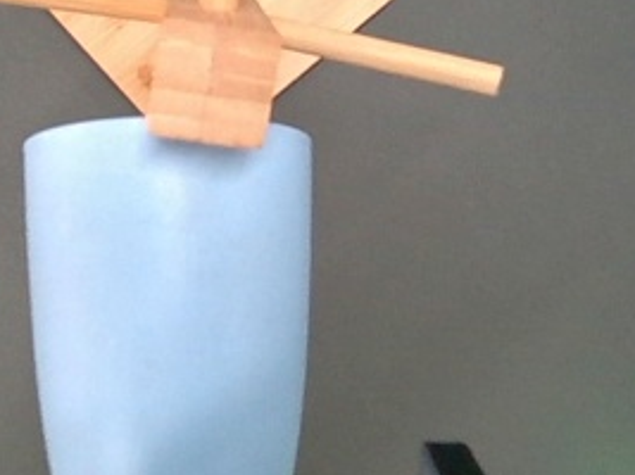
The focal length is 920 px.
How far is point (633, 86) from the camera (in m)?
0.528
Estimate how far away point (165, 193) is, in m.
0.211
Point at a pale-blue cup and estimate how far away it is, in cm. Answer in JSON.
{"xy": [167, 248], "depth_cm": 21.1}
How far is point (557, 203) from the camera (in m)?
0.545
